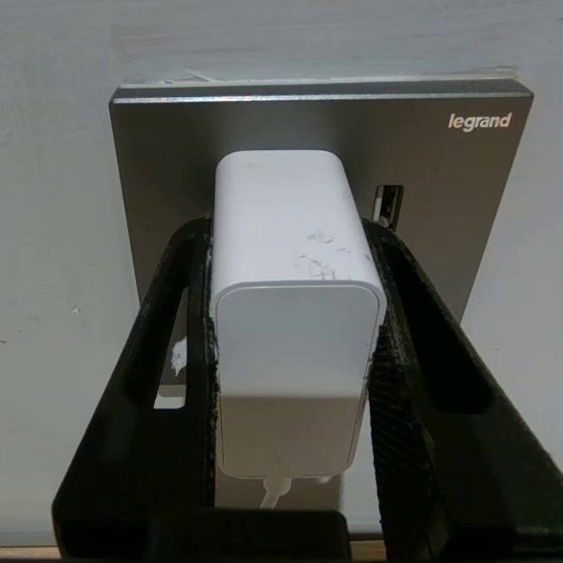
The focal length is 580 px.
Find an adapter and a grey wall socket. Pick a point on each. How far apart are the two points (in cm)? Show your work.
Adapter: at (291, 308), depth ~ 9.8 cm
Grey wall socket: at (464, 175), depth ~ 13.7 cm
Gap in the image plane ~ 5.4 cm
Depth gap = 13.7 - 9.8 = 3.9 cm
Distance = sqrt(gap in the image plane**2 + depth gap**2) = sqrt(5.4**2 + 3.9**2) = 6.7 cm
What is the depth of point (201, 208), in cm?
14.2
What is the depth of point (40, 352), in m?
0.184
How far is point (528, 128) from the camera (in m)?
0.143
